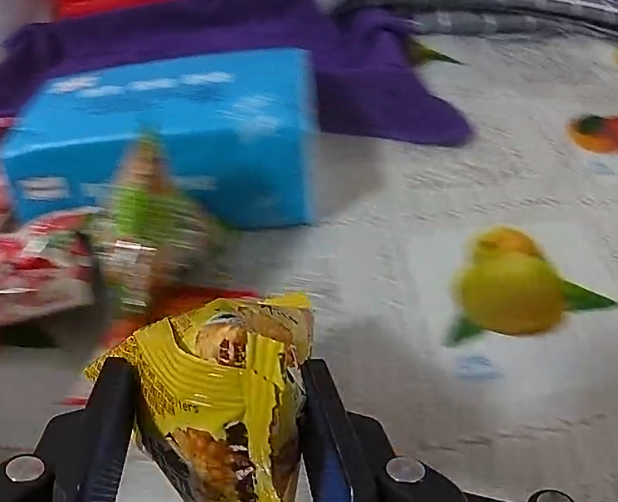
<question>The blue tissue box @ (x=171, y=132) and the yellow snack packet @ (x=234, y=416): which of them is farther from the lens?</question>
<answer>Farther: the blue tissue box</answer>
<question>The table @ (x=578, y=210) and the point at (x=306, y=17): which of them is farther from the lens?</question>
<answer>Farther: the point at (x=306, y=17)</answer>
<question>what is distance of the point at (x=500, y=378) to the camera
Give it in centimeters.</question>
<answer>Roughly 18.1 cm.</answer>
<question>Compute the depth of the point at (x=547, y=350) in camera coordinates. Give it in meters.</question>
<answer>Estimated at 0.188 m.</answer>
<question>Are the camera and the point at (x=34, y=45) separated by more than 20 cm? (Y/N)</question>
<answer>Y</answer>
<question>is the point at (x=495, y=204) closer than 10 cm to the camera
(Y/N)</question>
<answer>N</answer>
